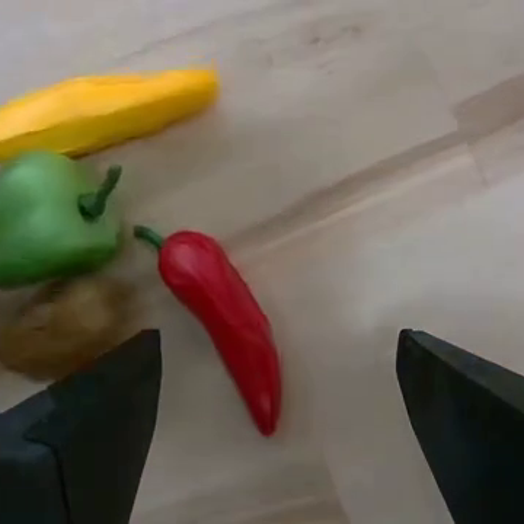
1. After a horizontal flip of this photo, the yellow squash would be on which side of the gripper: right or left?
right
2. Scanning this photo from top to bottom, which of the yellow squash or the red chili pepper at x=203, y=281 do you reach last?
the red chili pepper
3. Suppose a straight sweep across the picture passes the yellow squash and then the red chili pepper at x=203, y=281. Does it end on the left or right side?
right
4. Counting pixel rows from the top of the image, which of the red chili pepper at x=203, y=281 or the yellow squash has the higher row index?
the red chili pepper
